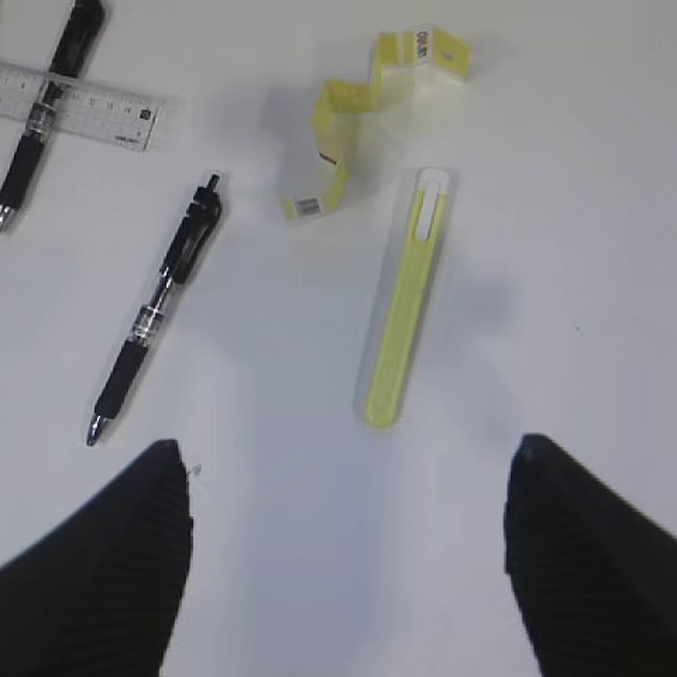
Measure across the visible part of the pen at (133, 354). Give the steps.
Physical span ≈ 13.9 cm
Edge pixels: (88, 445), (215, 191)
Apparent span = √((215 − 88)² + (445 − 191)²) = 284 px
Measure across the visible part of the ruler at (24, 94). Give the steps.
Physical span ≈ 2.8 cm
Edge pixels: (18, 121), (30, 69)
Apparent span = √((30 − 18)² + (121 − 69)²) = 53 px
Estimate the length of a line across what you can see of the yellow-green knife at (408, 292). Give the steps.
Physical span ≈ 12.6 cm
Edge pixels: (378, 426), (437, 170)
Apparent span = √((437 − 378)² + (426 − 170)²) = 263 px
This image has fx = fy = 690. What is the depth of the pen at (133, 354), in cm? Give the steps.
Distance from the camera = focal length × physical span ÷ apparent span = 690 × 13.9 ÷ 284 = 33.8 cm
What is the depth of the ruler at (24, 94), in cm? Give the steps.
Distance from the camera = focal length × physical span ÷ apparent span = 690 × 2.8 ÷ 53 = 36.5 cm
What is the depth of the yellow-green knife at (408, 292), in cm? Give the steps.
Distance from the camera = focal length × physical span ÷ apparent span = 690 × 12.6 ÷ 263 = 33.1 cm
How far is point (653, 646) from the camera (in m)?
0.068
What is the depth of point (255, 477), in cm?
33.5
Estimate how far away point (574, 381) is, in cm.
32.6
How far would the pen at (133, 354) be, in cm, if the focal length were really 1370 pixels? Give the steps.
Distance from the camera = focal length × physical span ÷ apparent span = 1370 × 13.9 ÷ 284 = 67.1 cm
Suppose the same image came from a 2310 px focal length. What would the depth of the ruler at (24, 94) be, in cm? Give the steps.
Distance from the camera = focal length × physical span ÷ apparent span = 2310 × 2.8 ÷ 53 = 122.0 cm
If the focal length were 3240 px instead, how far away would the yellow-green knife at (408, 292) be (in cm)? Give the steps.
Distance from the camera = focal length × physical span ÷ apparent span = 3240 × 12.6 ÷ 263 = 155.2 cm
